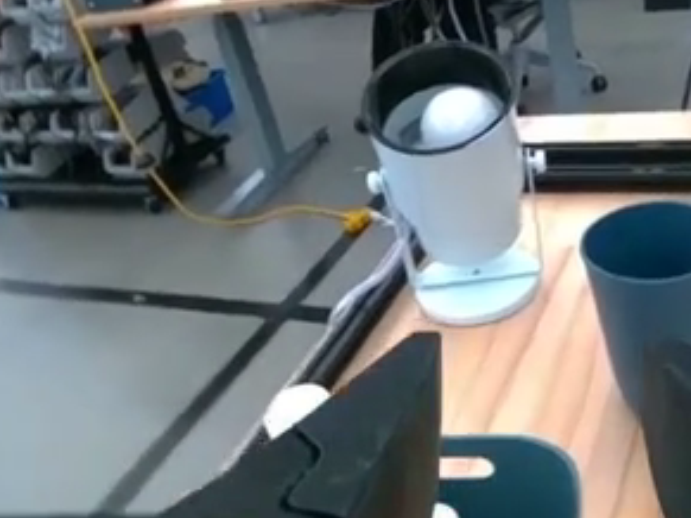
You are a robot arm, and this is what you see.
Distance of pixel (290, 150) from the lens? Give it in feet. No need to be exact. That's 11 ft.
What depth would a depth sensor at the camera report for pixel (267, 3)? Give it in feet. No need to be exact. The camera is 7 ft from pixel (267, 3).
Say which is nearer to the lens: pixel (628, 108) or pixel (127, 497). Closer: pixel (127, 497)
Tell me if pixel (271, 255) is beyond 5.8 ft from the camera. yes
